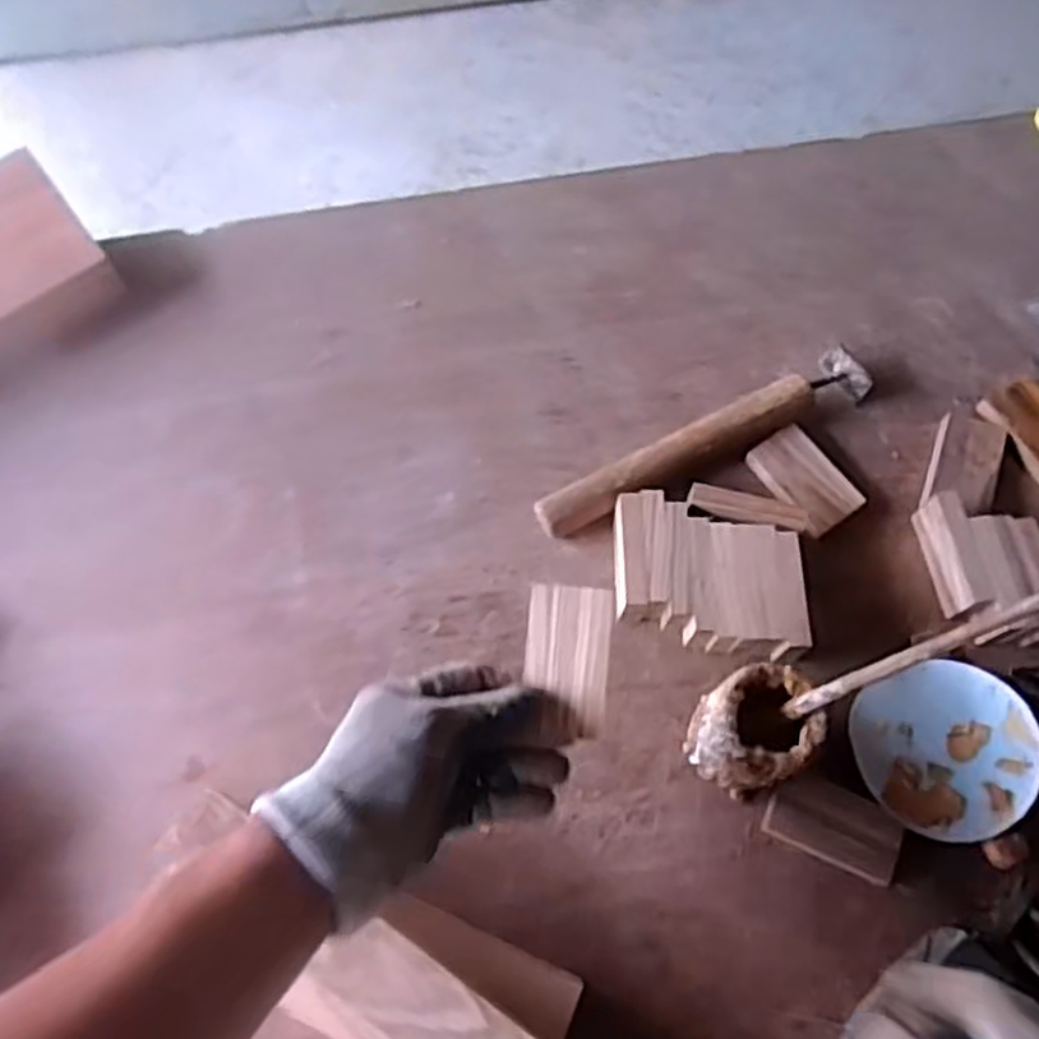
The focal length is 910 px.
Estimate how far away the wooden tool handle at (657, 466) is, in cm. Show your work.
Opposite edges: (540, 525), (811, 387)
True size ~ 22.8 cm
Size in pixels = sqrt((811 - 540)**2 + (525 - 387)**2) = 304 px
Depth = focal length * true size / size in pixels = 910 * 22.8 / 304 = 68.2 cm
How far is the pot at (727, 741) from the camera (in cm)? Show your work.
Opposite edges: (696, 772), (812, 684)
True size ~ 9.2 cm
Size in pixels = sqrt((812 - 696)**2 + (772 - 684)**2) = 146 px
Depth = focal length * true size / size in pixels = 910 * 9.2 / 146 = 57.3 cm
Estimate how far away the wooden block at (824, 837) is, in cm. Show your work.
Opposite edges: (770, 796), (898, 856)
True size ~ 9.2 cm
Size in pixels = sqrt((898 - 770)**2 + (856 - 796)**2) = 141 px
Depth = focal length * true size / size in pixels = 910 * 9.2 / 141 = 59.4 cm
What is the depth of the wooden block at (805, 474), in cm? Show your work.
Opposite edges: (765, 439), (841, 522)
True size ~ 8.4 cm
Size in pixels = sqrt((841 - 765)**2 + (522 - 439)**2) = 113 px
Depth = focal length * true size / size in pixels = 910 * 8.4 / 113 = 67.6 cm
